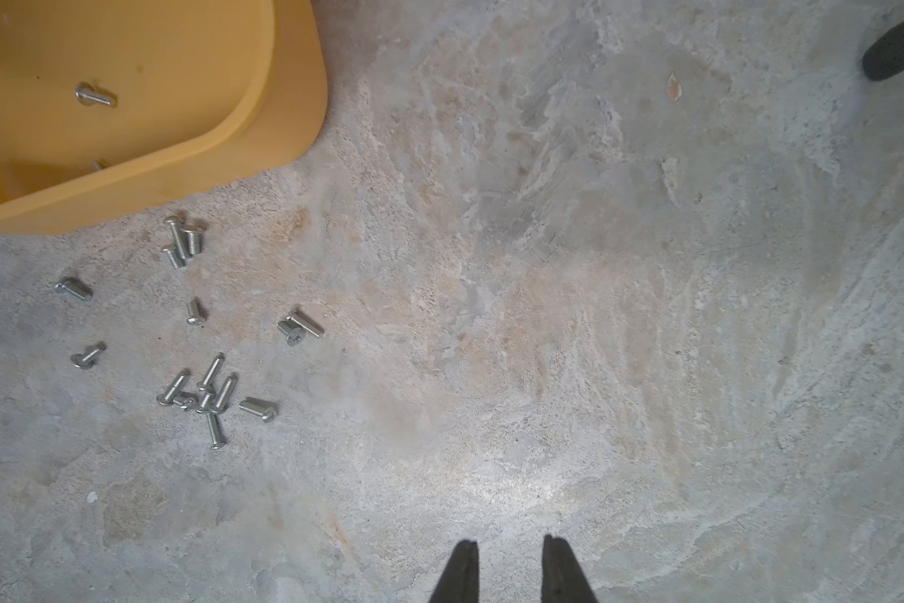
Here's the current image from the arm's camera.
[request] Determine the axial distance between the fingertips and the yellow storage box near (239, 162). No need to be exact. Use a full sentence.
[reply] To be level with the yellow storage box near (239, 162), the gripper must still advance 145 millimetres.
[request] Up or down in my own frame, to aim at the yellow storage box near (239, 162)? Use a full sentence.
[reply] To point right at the yellow storage box near (239, 162), the image-frame shift for the gripper is up.
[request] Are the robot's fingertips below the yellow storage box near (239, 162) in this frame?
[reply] Yes.
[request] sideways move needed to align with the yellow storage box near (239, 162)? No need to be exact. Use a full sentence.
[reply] In the left-right direction, the yellow storage box near (239, 162) is displaced from the claw by 136 millimetres left.
